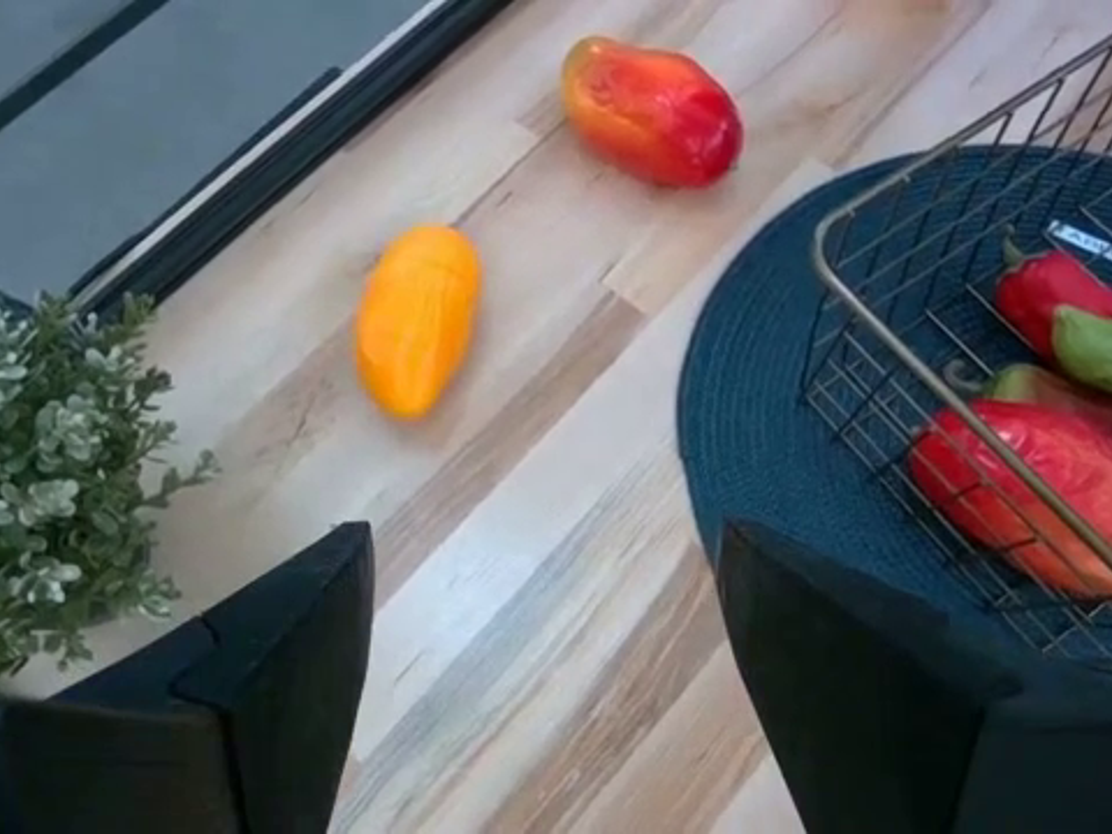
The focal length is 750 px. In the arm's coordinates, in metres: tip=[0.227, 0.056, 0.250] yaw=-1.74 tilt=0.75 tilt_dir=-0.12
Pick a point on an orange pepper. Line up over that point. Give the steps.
Orange pepper: at (418, 304)
Where the gripper would land: (526, 685)
Gap right in the picture ≈ -0.051 m
Gap up in the picture ≈ 0.179 m
Picture right, in the arm's axes = (cos(yaw), sin(yaw)) = (cos(-1.74), sin(-1.74)) = (-0.168, -0.986)
Picture up, in the arm's axes = (-sin(yaw), cos(yaw)) = (0.986, -0.168)
Move = gap right × picture right + gap up × picture up = -0.051 × (-0.168, -0.986) + 0.179 × (0.986, -0.168) = (0.185, 0.020) m
Goal = tip + move = (0.227, 0.056) + (0.185, 0.020) = (0.412, 0.076) m
Length of the move = √(0.185² + 0.020²) = 0.186 m
Lined up to begin with (within 0.02 m)? 0.186 ≥ 0.02, so no
